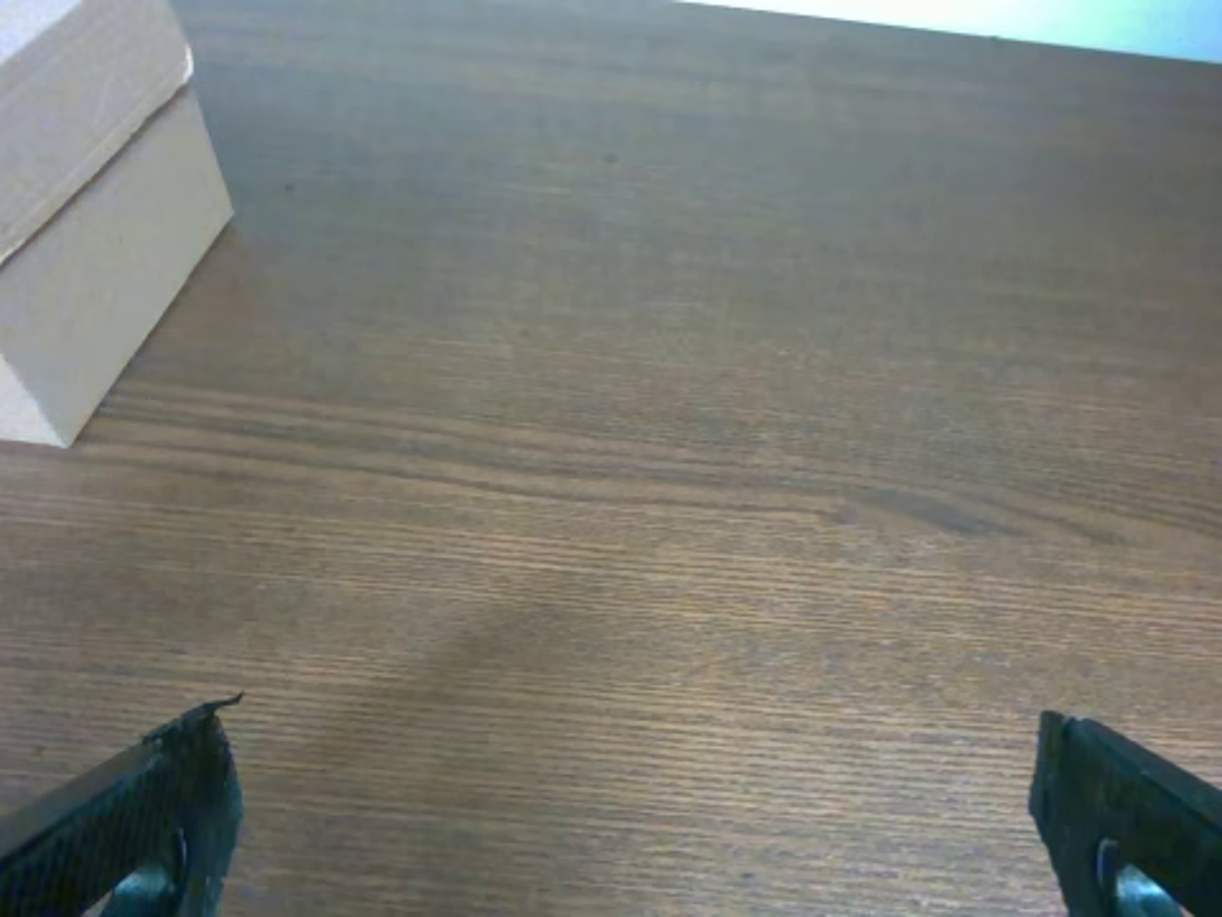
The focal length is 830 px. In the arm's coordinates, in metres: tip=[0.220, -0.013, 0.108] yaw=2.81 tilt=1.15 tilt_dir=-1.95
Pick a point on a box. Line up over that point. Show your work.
Box: at (31, 194)
Spot straight below the gripper: below the picture
Gap right in the picture ≈ -0.168 m
Gap up in the picture ≈ 0.168 m
Picture right, in the arm's axes = (cos(yaw), sin(yaw)) = (cos(2.81), sin(2.81)) = (-0.946, 0.326)
Picture up, in the arm's axes = (-sin(yaw), cos(yaw)) = (-0.326, -0.946)
Move = gap right · picture right + gap up · picture up = -0.168 · (-0.946, 0.326) + 0.168 · (-0.326, -0.946) = (0.104, -0.214) m
Goal = tip + move = (0.220, -0.013) + (0.104, -0.214) = (0.324, -0.227) m
Distance to move = √(0.104² + (-0.214)²) = 0.238 m
Lined up to begin with (within 0.02 m)? 0.238 ≥ 0.02, so no
